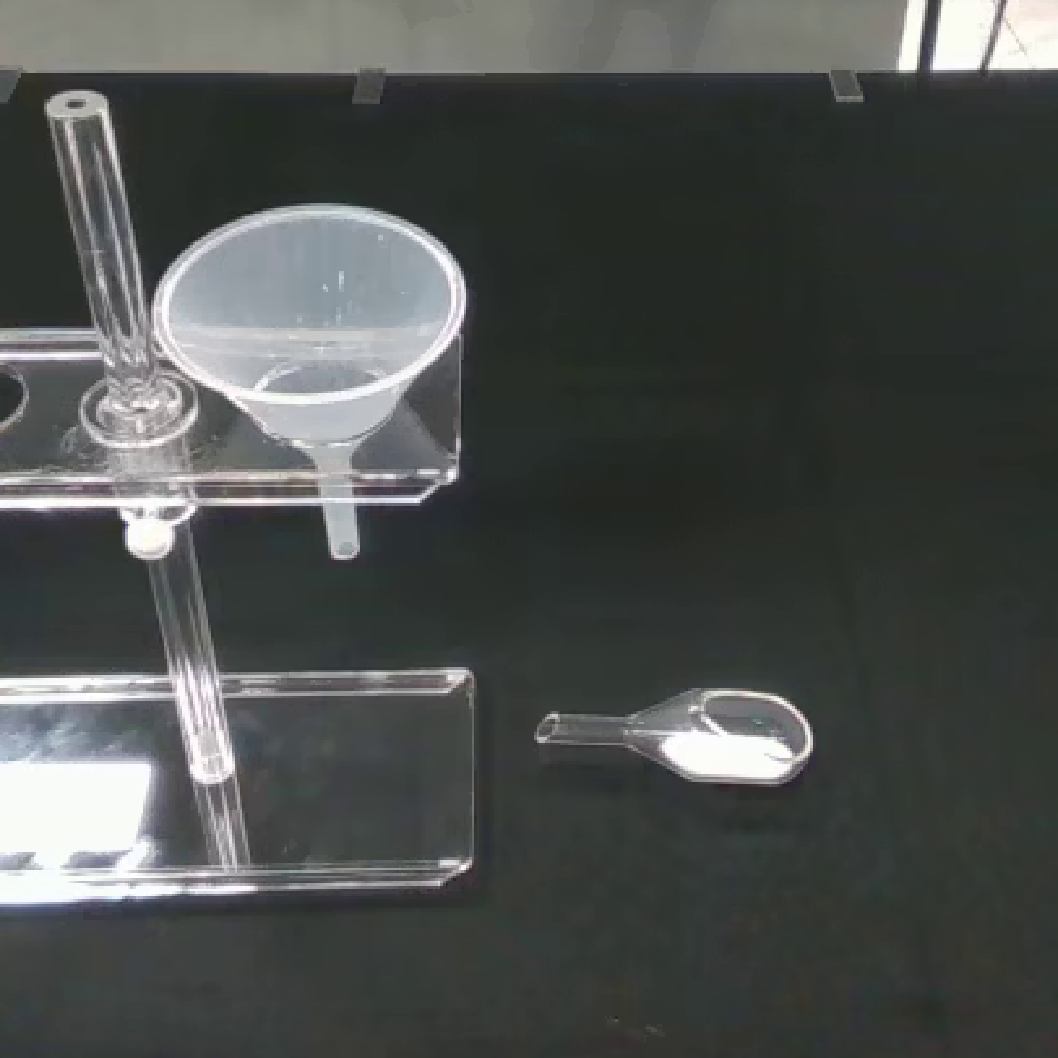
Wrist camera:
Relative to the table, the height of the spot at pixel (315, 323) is 19.5cm.
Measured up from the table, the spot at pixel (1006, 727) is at 0.0cm.
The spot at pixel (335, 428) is 19.7cm above the table.
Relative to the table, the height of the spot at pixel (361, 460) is 18.4cm.
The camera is 49.5cm above the table.
